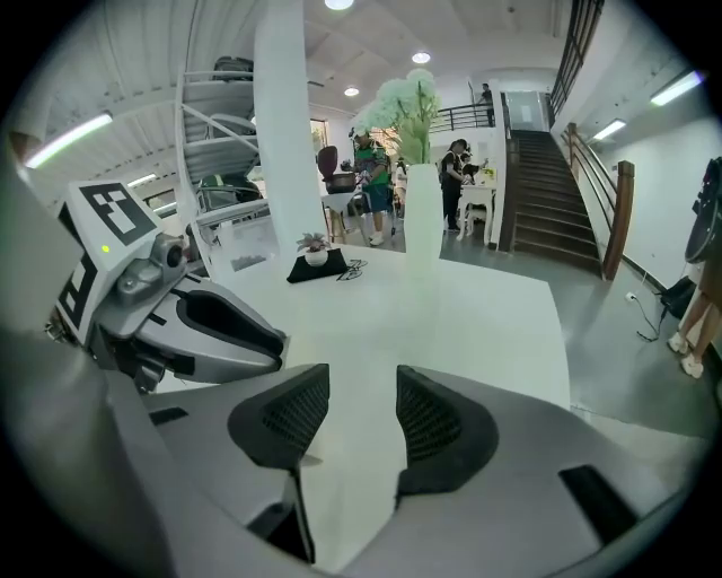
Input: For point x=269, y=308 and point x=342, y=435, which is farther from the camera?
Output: point x=269, y=308
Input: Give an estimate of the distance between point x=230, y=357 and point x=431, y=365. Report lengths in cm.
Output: 17.7 cm
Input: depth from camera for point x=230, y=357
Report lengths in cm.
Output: 8.9 cm
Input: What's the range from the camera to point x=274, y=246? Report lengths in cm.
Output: 111.1 cm
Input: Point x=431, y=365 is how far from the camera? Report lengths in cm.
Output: 16.2 cm
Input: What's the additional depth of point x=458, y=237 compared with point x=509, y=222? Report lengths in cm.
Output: 61.9 cm
